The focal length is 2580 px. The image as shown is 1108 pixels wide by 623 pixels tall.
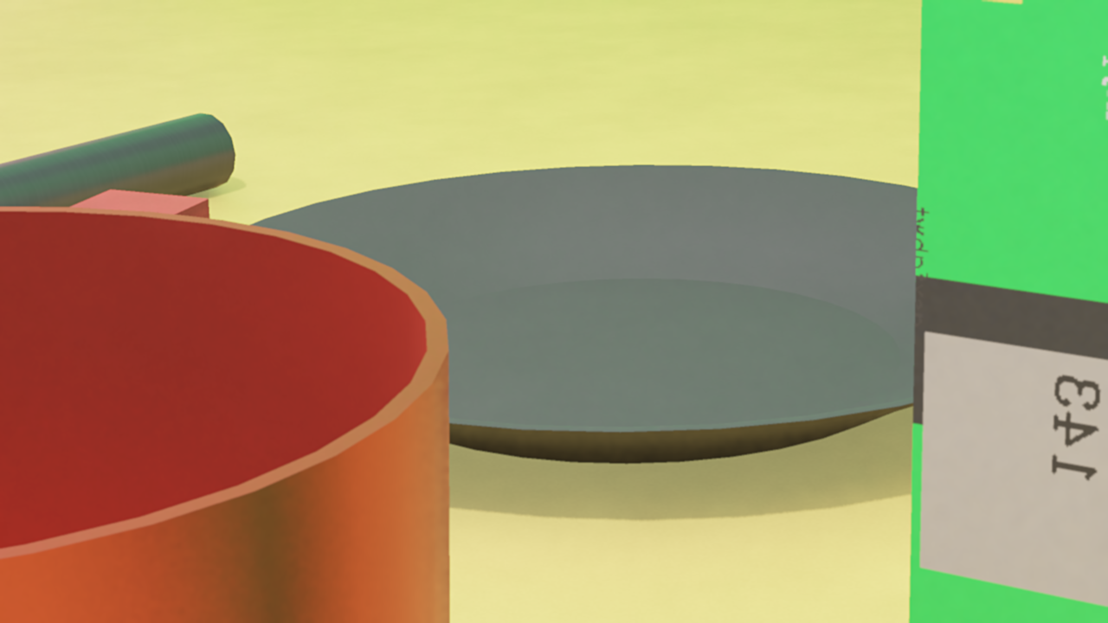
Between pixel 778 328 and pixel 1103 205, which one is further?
pixel 778 328

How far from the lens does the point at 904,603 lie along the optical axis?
0.510 meters

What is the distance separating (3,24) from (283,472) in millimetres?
868

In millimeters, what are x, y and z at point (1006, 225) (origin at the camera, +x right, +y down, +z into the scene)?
(53, -10, 300)

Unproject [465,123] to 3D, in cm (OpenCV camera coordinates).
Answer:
(-3.2, -6.8, 93.3)

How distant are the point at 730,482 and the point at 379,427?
0.255m

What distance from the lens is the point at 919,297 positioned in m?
0.309

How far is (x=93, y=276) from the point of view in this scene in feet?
1.450

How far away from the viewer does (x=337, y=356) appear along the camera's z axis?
41.6 cm

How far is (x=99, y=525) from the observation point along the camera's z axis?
455mm

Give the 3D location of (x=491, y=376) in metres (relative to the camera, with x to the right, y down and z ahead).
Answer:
(-0.016, 0.016, 0.640)

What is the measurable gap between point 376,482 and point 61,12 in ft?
2.877

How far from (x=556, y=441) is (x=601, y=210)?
19.5 cm

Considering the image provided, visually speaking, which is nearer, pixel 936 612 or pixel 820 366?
pixel 936 612

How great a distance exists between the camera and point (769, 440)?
577mm

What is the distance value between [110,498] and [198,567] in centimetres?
15.1

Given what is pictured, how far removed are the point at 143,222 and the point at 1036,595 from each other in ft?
0.610

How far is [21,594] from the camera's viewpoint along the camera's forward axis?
29.3 cm

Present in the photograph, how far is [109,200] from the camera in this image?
706 mm

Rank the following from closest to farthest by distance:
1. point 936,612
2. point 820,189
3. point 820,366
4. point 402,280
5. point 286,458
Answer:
point 936,612 < point 402,280 < point 286,458 < point 820,366 < point 820,189

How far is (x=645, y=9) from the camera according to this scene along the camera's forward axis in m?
1.146

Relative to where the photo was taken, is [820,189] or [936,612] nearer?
[936,612]

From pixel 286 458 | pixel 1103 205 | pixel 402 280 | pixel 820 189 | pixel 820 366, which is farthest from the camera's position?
pixel 820 189
